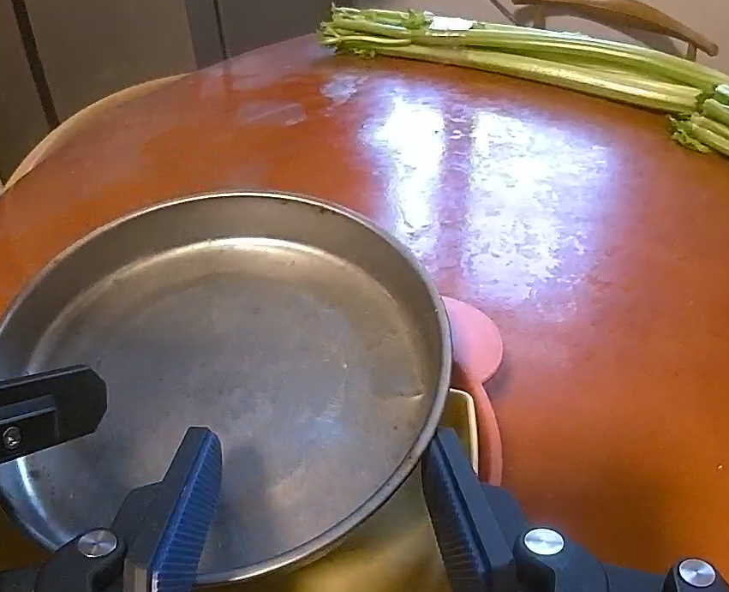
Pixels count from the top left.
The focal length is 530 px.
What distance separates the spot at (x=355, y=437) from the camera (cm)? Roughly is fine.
Around 13 centimeters.
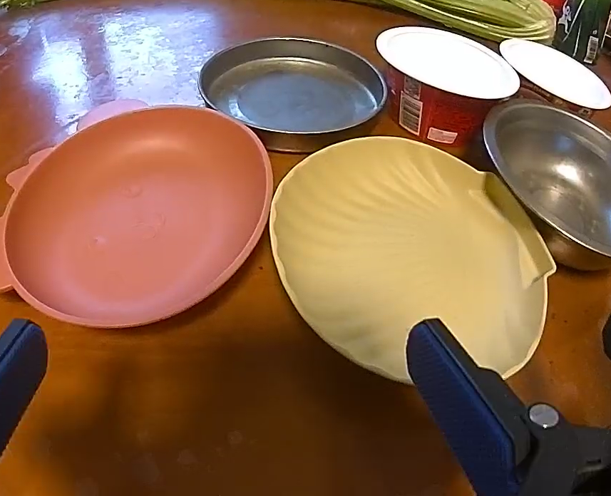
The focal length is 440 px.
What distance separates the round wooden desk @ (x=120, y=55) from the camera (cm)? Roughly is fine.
Around 35 centimeters.
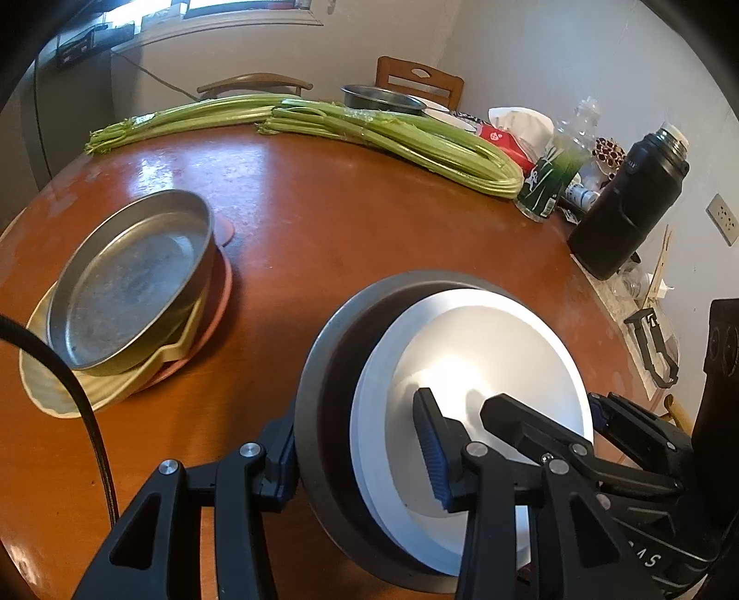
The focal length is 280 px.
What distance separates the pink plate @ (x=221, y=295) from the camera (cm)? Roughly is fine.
Around 14 centimeters.
